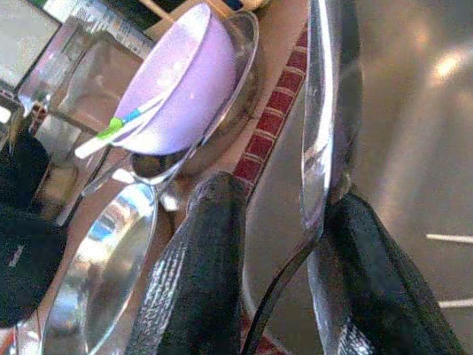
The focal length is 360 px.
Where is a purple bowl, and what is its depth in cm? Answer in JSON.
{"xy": [189, 67], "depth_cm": 25.1}
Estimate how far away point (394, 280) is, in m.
0.062
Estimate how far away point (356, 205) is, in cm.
7.4
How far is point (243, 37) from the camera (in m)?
0.301
